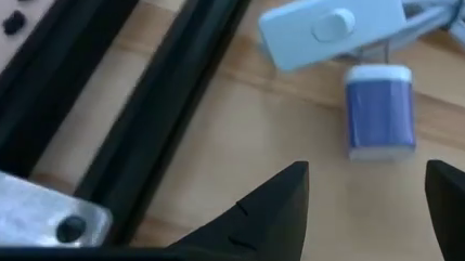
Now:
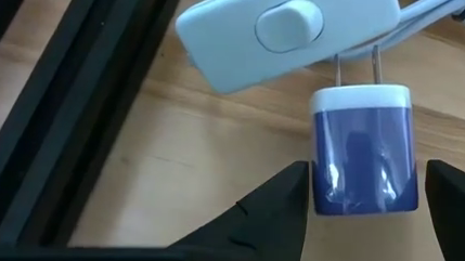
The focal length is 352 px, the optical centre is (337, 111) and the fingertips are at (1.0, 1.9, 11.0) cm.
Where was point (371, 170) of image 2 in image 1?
[384, 120]
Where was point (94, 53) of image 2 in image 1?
[195, 43]
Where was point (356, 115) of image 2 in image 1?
[375, 84]
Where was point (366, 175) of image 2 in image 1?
[382, 123]
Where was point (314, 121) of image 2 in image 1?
[346, 92]
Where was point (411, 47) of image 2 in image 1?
[412, 50]
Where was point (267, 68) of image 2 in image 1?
[317, 52]
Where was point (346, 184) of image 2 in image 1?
[369, 127]
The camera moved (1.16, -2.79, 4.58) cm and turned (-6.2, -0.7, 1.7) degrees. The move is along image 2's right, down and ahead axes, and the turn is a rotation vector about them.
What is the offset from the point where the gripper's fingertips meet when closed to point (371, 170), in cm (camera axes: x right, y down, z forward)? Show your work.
In image 1: (384, 120)
Lens distortion: small
Without the rotation = (384, 120) rotated by (6.2, 0.7, -1.7) degrees = (388, 80)
Disparity in y = 80 - 170 = -90 px
Pixels from centre = 80 - 111 = -31 px
Depth = (focal length * move down - pixels from centre * move ahead) / disparity = (352 * (-2.79) - (-31) * 4.58) / (-90) = (-982.08 - (-141.98)) / (-90) = -840.1 / (-90) = 9.3 cm
Right of the camera = (x - centre x) * depth / focal length = (371 - 337) * 9.3 / 352 = 0.9 cm
Down from the camera = (y - centre y) * depth / focal length = (170 - 111) * 9.3 / 352 = 1.6 cm
Offset = (right, down, depth) - fingertips = (0.9, 1.6, 9.3) - (1.0, 1.9, 11.0) = (-0.1, -0.3, -1.7) cm
If I closed now, would that point be between the fingertips? yes
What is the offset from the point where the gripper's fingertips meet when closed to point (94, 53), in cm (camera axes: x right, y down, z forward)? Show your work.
In image 1: (195, 43)
Lens distortion: small
Without the rotation = (195, 43) rotated by (6.2, 0.7, -1.7) degrees = (194, 7)
Disparity in x = 194 - 94 = 100 px
Pixels from centre = 194 - 337 = -143 px
Depth = (focal length * move right - pixels from centre * move ahead) / disparity = (352 * 1.16 - (-143) * 4.58) / 100 = (408.32 - (-654.94)) / 100 = 1063.26 / 100 = 10.6 cm
Right of the camera = (x - centre x) * depth / focal length = (94 - 337) * 10.6 / 352 = -7.3 cm
Down from the camera = (y - centre y) * depth / focal length = (53 - 111) * 10.6 / 352 = -1.7 cm
Offset = (right, down, depth) - fingertips = (-7.3, -1.7, 10.6) - (1.0, 1.9, 11.0) = (-8.3, -3.6, -0.4) cm
If I closed now, would that point be between the fingertips? no
